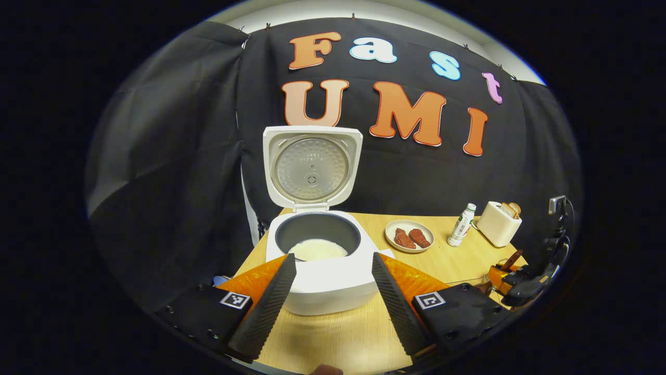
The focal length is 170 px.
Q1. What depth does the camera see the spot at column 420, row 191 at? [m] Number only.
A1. 0.79

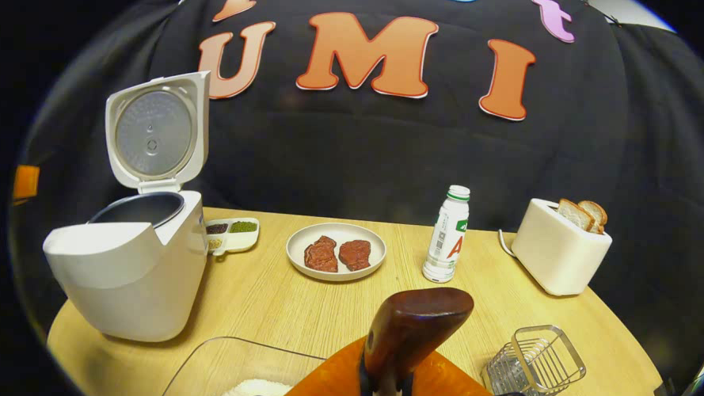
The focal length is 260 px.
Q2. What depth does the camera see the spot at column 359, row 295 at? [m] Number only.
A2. 0.40

